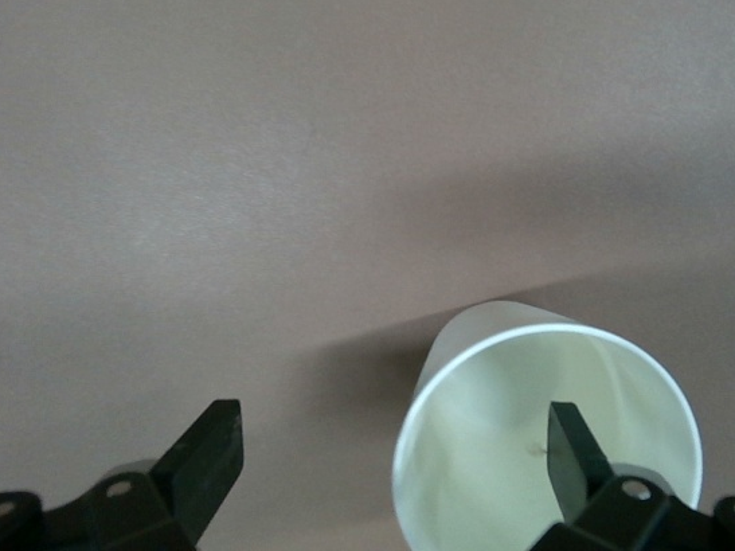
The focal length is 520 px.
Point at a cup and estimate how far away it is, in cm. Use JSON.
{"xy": [472, 489], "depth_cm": 17.7}
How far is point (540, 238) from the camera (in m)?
0.21
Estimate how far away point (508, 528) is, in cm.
16.3
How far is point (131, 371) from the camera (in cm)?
20.9
